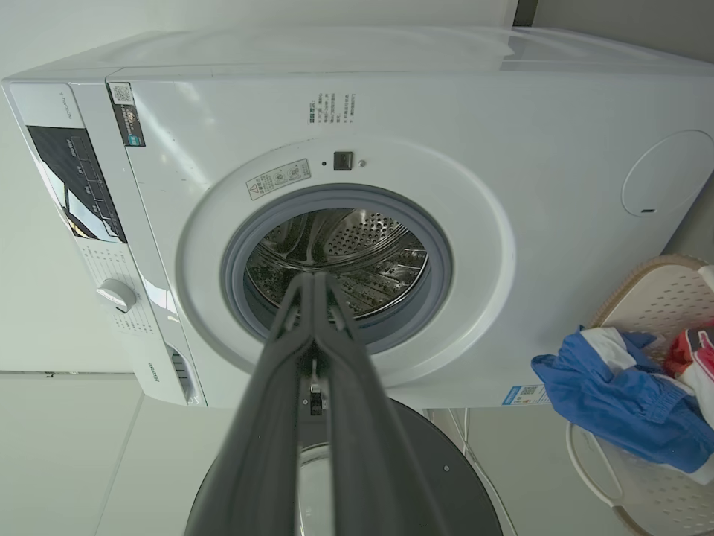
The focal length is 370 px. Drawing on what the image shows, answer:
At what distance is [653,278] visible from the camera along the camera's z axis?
1.491 ft

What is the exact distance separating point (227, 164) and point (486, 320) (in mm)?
457

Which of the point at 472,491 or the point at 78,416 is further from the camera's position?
the point at 78,416

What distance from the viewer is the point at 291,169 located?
43.2 centimetres

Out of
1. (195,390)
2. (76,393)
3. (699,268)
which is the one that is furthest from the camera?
(76,393)

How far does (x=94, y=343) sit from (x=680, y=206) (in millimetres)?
1742

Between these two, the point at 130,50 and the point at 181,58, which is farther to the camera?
the point at 130,50

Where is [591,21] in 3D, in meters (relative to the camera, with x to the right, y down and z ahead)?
(0.433, -0.456, 0.711)

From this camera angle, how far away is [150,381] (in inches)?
26.07

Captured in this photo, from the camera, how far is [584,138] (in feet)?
1.425

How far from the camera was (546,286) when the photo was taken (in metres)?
0.573

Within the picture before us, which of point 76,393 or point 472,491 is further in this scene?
point 76,393

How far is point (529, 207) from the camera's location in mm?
481

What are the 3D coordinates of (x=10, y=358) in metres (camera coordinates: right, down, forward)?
(-1.474, 0.390, 1.362)

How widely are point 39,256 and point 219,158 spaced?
1.103 metres

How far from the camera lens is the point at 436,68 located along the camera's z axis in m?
0.374

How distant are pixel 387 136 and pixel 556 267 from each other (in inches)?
12.58

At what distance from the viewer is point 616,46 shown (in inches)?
22.77

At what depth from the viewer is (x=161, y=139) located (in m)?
0.377

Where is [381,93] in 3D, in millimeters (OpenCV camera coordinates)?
(24, -177, 374)

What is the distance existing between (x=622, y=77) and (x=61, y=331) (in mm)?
1745

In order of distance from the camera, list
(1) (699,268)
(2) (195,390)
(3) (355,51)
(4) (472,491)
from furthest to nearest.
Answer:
1. (2) (195,390)
2. (4) (472,491)
3. (3) (355,51)
4. (1) (699,268)

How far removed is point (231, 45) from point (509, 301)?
0.562 m
